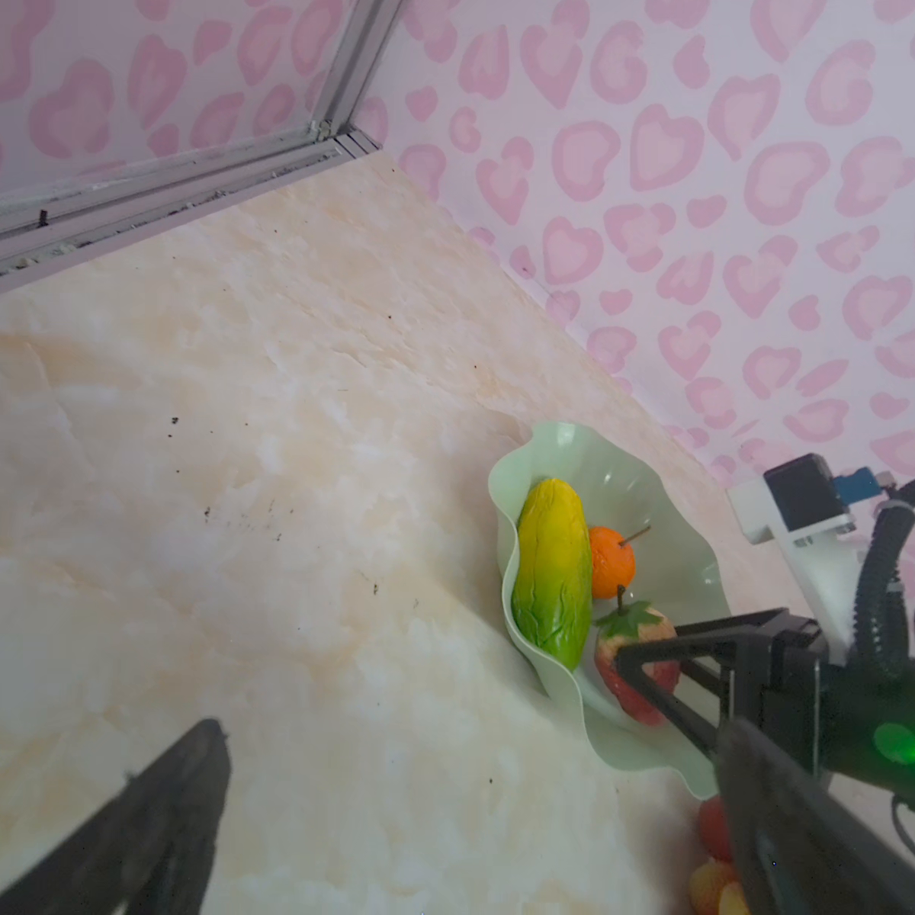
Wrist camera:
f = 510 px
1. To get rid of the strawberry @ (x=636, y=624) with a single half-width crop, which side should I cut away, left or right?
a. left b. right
b
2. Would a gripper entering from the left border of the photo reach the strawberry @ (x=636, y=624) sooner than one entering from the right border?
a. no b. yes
a
